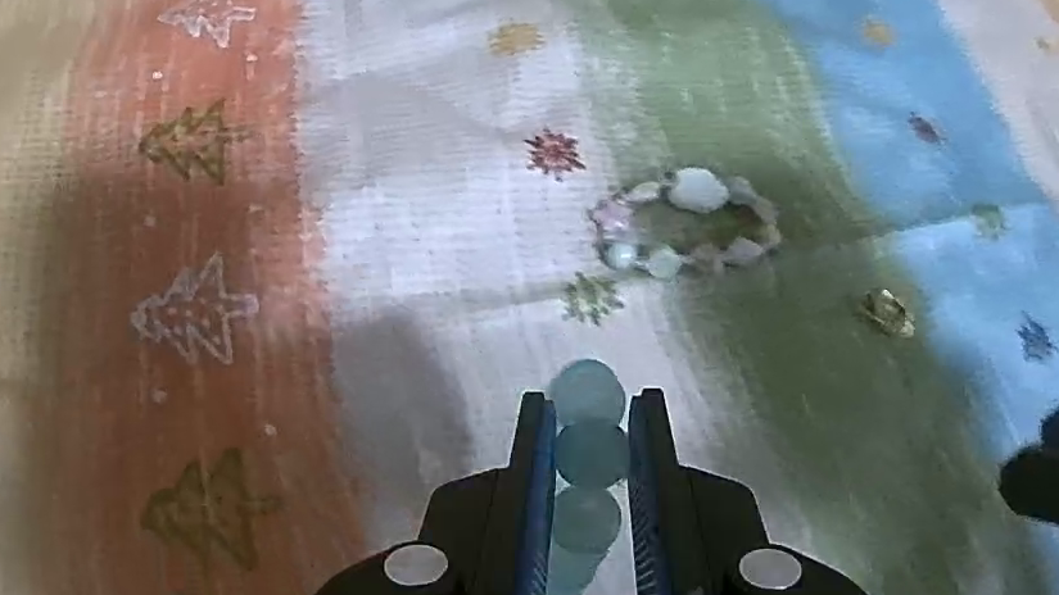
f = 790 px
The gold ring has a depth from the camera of 29.4 centimetres.
